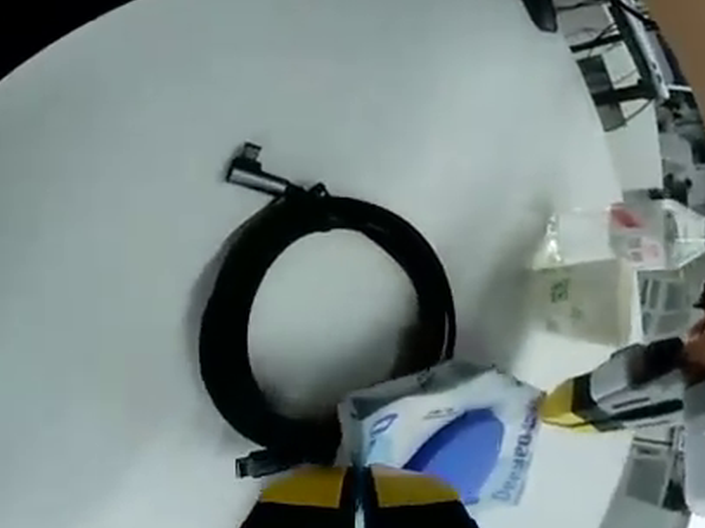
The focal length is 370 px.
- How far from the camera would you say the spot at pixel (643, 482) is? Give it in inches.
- 57.9 inches
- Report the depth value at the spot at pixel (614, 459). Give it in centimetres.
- 61.0 centimetres
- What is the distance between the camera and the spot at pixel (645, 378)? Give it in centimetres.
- 14.2 centimetres
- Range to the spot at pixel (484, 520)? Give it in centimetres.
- 24.2 centimetres
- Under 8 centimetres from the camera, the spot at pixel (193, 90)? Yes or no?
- no
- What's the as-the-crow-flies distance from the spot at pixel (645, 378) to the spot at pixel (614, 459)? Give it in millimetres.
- 765 millimetres
